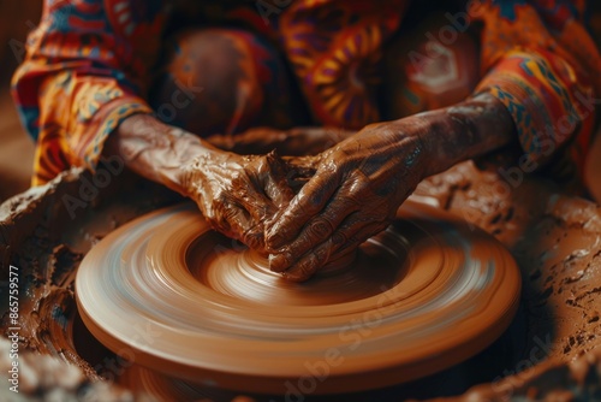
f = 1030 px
**Question:** How long would the spinning pottery wheel be if I held it up to a ruler (meters)?
**Answer:** 0.390 metres

